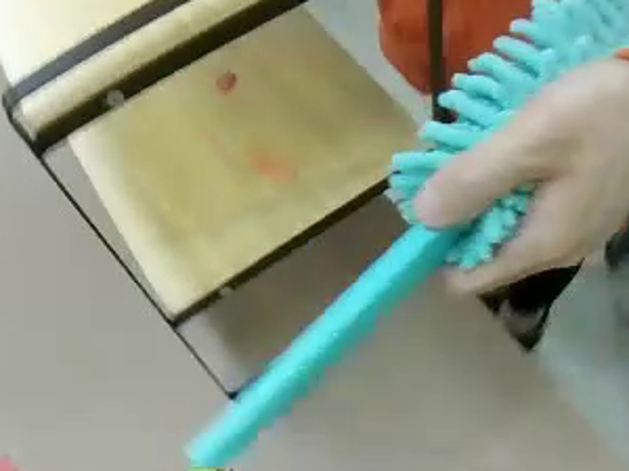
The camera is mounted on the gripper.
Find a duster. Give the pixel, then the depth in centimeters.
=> (586,19), 30.5 centimeters
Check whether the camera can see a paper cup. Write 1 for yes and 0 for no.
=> 0
